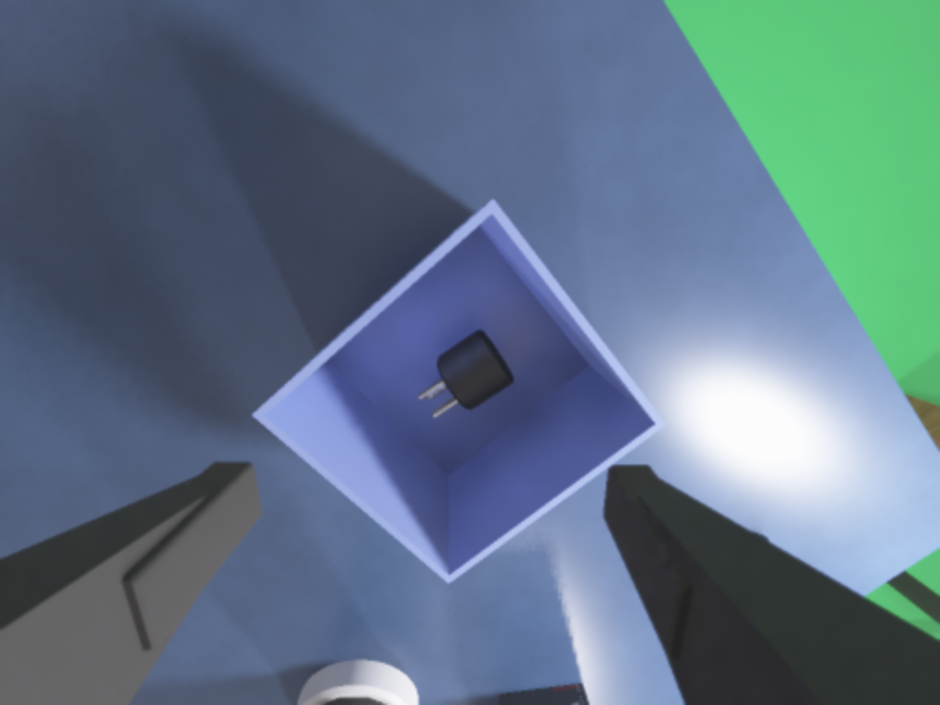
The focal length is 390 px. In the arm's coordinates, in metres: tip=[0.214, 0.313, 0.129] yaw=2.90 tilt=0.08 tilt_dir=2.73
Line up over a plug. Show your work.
Plug: at (470, 373)
Spot straight below the gripper: (439, 333)
Offset right in the picture ≈ 0.015 m
Offset up in the picture ≈ -0.012 m
Picture right, in the arm's axes = (cos(yaw), sin(yaw)) = (cos(2.90), sin(2.90)) = (-0.971, 0.239)
Picture up, in the arm's axes = (-sin(yaw), cos(yaw)) = (-0.239, -0.971)
Move = offset right × picture right + offset up × picture up = 0.015 × (-0.971, 0.239) + (-0.012) × (-0.239, -0.971) = (-0.012, 0.015) m
Goal = tip + move = (0.214, 0.313) + (-0.012, 0.015) = (0.202, 0.328) m
Length of the move = √((-0.012)² + 0.015²) = 0.019 m
Lined up before the move (within 0.02 m)? 0.019 < 0.02, so yes
